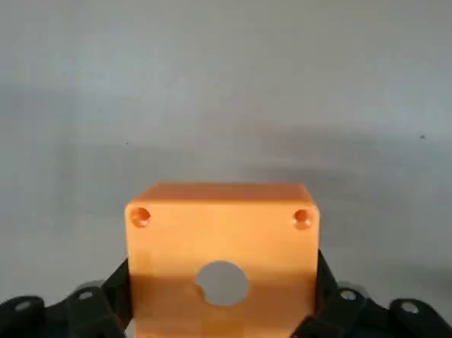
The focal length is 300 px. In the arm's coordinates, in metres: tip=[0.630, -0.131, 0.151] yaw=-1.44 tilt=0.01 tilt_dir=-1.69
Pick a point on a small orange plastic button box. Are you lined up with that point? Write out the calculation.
Small orange plastic button box: pixel (186, 227)
Where the gripper would land: (229, 255)
Gap right in the image ≈ -0.014 m
Gap up in the image ≈ 0.029 m
Image right, in the arm's axes = (cos(yaw), sin(yaw)) = (cos(-1.44), sin(-1.44)) = (0.130, -0.991)
Image up, in the arm's axes = (-sin(yaw), cos(yaw)) = (0.991, 0.130)
Move = gap right × image right + gap up × image up = -0.014 × (0.130, -0.991) + 0.029 × (0.991, 0.130) = (0.027, 0.018) m
New position = tip + move = (0.630, -0.131) + (0.027, 0.018) = (0.657, -0.113) m
Length of the move = √(0.027² + 0.018²) = 0.032 m
Lined up (within 0.02 m)? 0.032 ≥ 0.02, so no
